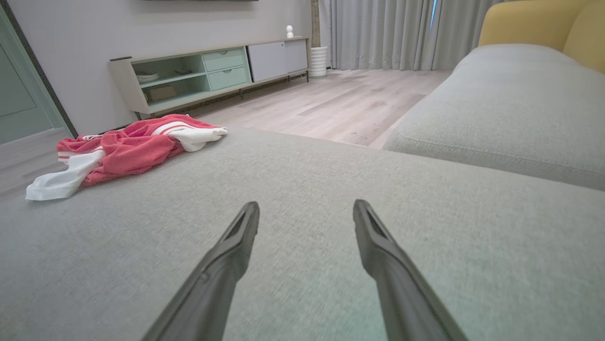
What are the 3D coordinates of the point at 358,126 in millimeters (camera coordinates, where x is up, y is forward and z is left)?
(402, 1483, -355)

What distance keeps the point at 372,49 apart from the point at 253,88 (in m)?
1.822

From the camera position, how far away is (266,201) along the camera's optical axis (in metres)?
0.235

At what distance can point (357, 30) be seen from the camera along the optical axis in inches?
128.51

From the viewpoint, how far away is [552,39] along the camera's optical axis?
164.4 cm

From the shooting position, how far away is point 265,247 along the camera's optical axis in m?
0.184

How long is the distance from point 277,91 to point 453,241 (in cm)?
271.5

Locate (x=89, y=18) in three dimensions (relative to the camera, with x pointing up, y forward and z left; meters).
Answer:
(1.174, 1.507, 1.466)

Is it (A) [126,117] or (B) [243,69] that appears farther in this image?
(B) [243,69]

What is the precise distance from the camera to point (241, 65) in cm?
213.2

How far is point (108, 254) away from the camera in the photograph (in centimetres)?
20.3

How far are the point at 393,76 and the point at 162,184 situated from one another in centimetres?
309.8

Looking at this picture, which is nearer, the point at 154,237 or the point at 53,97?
the point at 154,237

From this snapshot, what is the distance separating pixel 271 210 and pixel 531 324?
7.56 inches

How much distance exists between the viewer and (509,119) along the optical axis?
1.419 ft

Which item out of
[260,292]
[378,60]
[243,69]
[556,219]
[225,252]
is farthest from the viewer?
[378,60]

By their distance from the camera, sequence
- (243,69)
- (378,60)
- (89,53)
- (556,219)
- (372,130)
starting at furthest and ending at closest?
(378,60), (243,69), (89,53), (372,130), (556,219)

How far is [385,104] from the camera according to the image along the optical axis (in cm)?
182.2

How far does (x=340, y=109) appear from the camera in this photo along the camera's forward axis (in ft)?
5.992

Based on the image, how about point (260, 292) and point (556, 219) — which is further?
point (556, 219)

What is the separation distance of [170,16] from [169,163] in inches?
89.13

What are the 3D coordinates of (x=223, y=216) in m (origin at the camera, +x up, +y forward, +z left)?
(-0.026, 0.224, 0.076)

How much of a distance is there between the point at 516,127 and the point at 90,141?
0.707m
